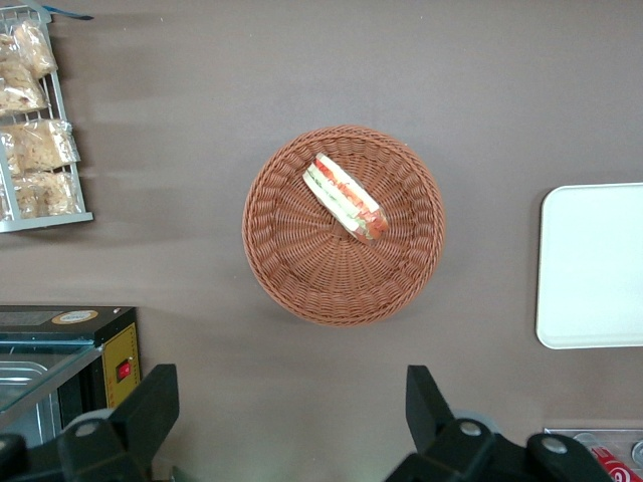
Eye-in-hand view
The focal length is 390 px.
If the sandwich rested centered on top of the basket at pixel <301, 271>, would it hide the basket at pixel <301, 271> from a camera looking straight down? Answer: no
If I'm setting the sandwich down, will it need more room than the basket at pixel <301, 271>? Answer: no
